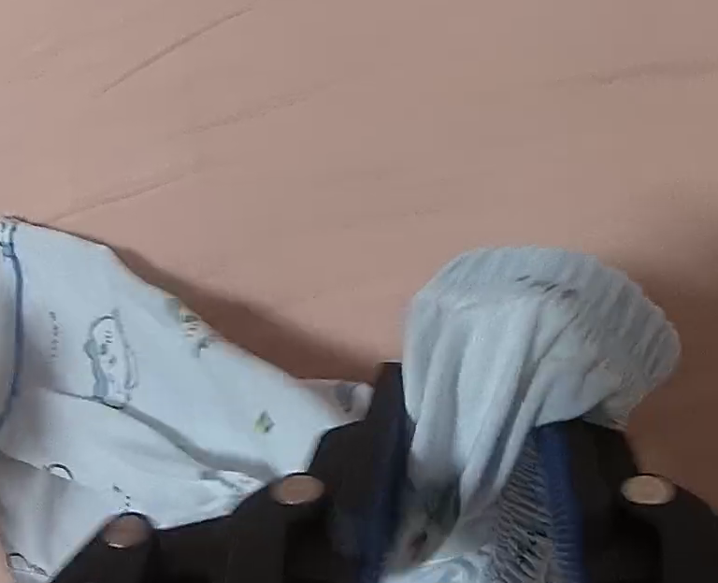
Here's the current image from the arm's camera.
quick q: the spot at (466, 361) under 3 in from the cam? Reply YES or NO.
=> NO
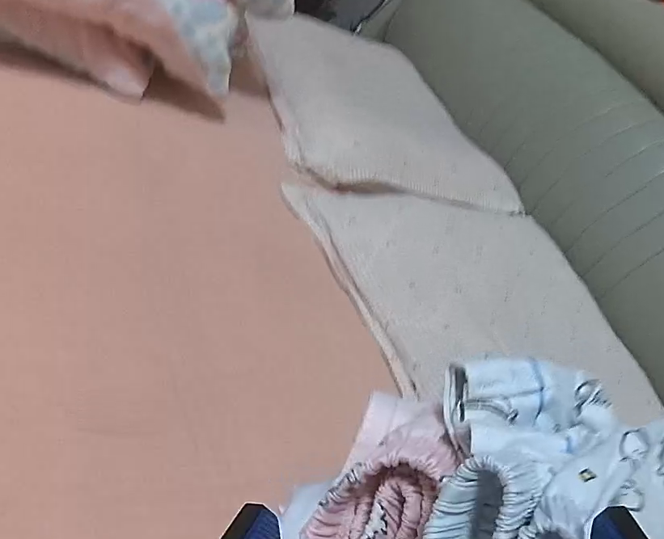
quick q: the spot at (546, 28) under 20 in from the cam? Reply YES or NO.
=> NO
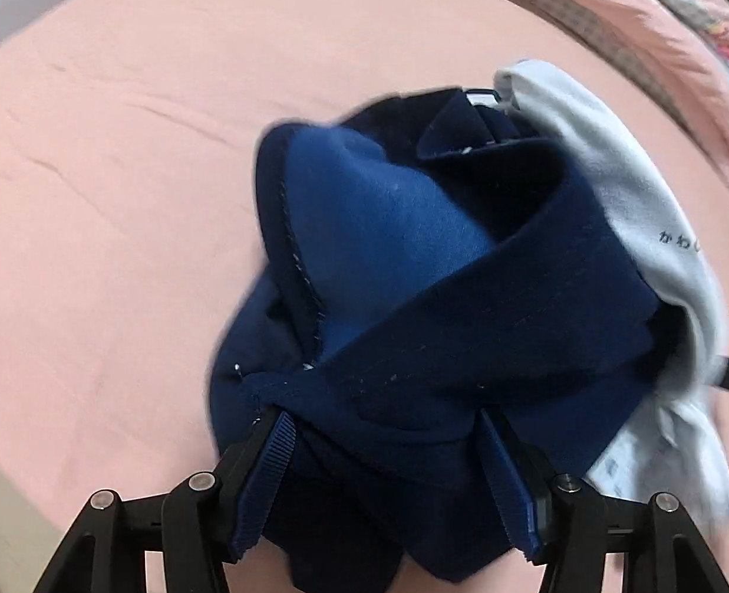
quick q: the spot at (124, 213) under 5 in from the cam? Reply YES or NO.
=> NO
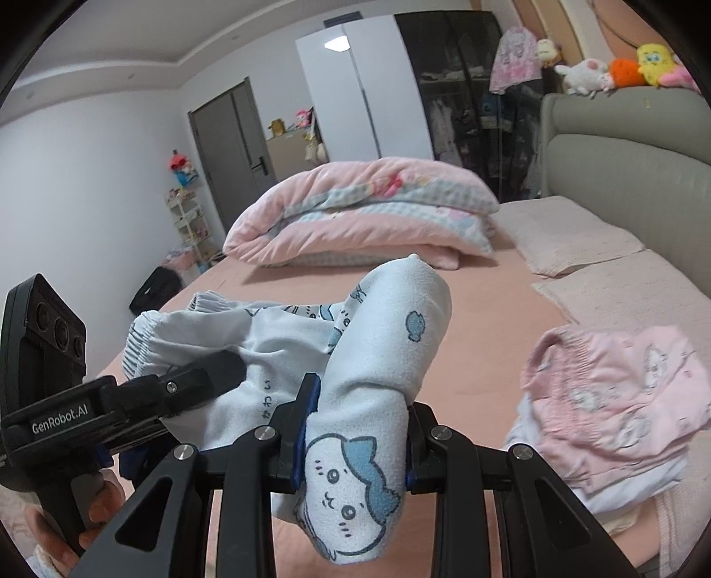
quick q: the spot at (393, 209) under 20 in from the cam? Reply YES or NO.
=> NO
